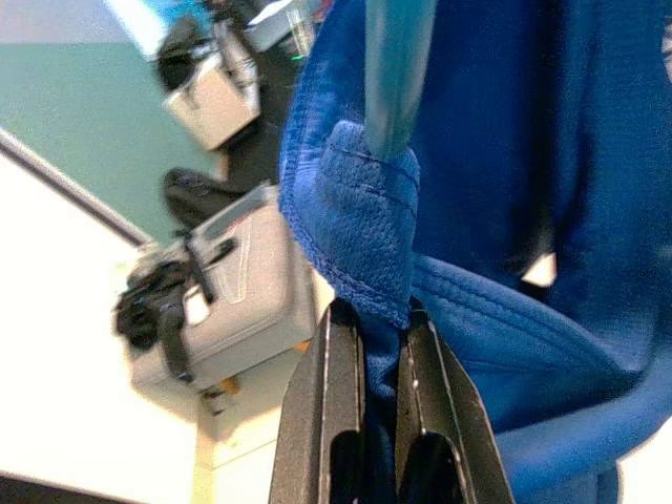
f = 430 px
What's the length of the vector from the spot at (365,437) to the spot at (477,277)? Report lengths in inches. about 1.9 in
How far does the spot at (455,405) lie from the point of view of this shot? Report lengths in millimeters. about 69 mm
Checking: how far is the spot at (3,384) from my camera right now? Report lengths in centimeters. about 83.5 cm
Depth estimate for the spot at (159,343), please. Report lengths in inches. about 40.7 in
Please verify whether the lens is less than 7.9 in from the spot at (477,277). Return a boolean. true
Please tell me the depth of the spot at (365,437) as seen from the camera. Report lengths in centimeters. about 7.0 cm
